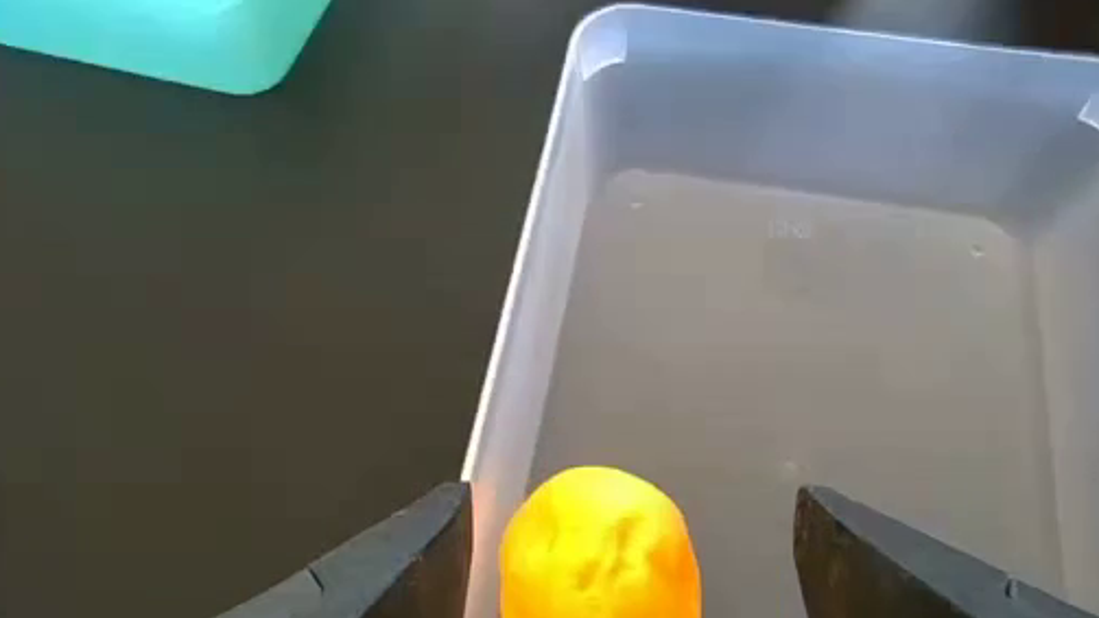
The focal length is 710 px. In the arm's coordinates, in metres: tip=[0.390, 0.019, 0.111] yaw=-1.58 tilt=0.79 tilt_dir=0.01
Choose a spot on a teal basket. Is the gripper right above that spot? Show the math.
Teal basket: pixel (213, 40)
Going straight down, the gripper lands at: (622, 591)
Error right in the picture ≈ -0.153 m
Error up in the picture ≈ 0.214 m
Picture right, in the arm's axes = (cos(yaw), sin(yaw)) = (cos(-1.58), sin(-1.58)) = (-0.009, -1.000)
Picture up, in the arm's axes = (-sin(yaw), cos(yaw)) = (1.000, -0.009)
Move = error right · picture right + error up · picture up = -0.153 · (-0.009, -1.000) + 0.214 · (1.000, -0.009) = (0.215, 0.151) m
Target = tip + move = (0.390, 0.019) + (0.215, 0.151) = (0.605, 0.170) m
Distance to move = √(0.215² + 0.151²) = 0.263 m
Lined up (within 0.02 m)? 0.263 ≥ 0.02, so no
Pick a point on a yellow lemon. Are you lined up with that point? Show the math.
Yellow lemon: pixel (601, 581)
Going straight down, the gripper lands at: (622, 591)
Error right in the picture ≈ -0.005 m
Error up in the picture ≈ 0.002 m
Picture right, in the arm's axes = (cos(yaw), sin(yaw)) = (cos(-1.58), sin(-1.58)) = (-0.009, -1.000)
Picture up, in the arm's axes = (-sin(yaw), cos(yaw)) = (1.000, -0.009)
Move = error right · picture right + error up · picture up = -0.005 · (-0.009, -1.000) + 0.002 · (1.000, -0.009) = (0.002, 0.005) m
Target = tip + move = (0.390, 0.019) + (0.002, 0.005) = (0.392, 0.024) m
Distance to move = √(0.002² + 0.005²) = 0.005 m
Lined up (within 0.02 m)? 0.005 < 0.02, so yes
